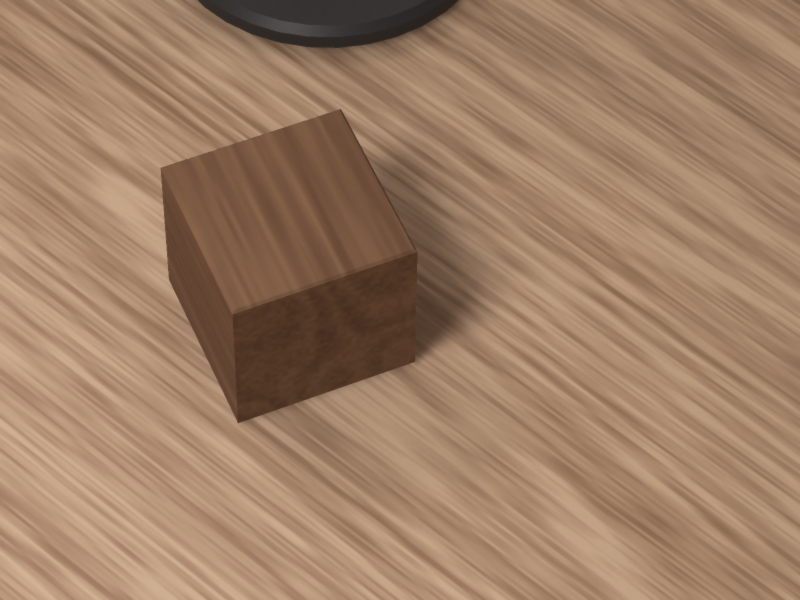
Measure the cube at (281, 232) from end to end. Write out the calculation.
True size ≈ 6.0 cm
Opposite edges: (249, 139), (335, 388)
Size in the image = √((335 − 249)² + (388 − 139)²) = 263 px
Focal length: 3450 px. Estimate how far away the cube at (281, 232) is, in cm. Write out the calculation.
Depth = focal length × true size / size in the image = 3450 × 6.0 / 263 = 78.7 cm
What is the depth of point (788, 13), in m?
0.85
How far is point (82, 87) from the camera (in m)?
0.84
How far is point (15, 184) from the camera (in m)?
0.82
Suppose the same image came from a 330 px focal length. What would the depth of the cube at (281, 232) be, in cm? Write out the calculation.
Depth = focal length × true size / size in the image = 330 × 6.0 / 263 = 7.5 cm
